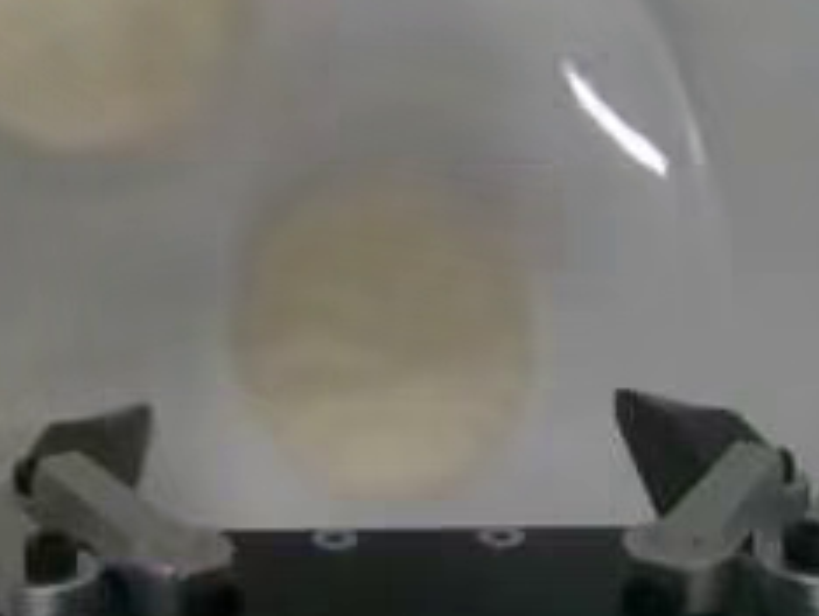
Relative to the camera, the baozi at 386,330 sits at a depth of 31.9 cm.
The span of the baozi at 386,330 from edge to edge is 8.5 cm.
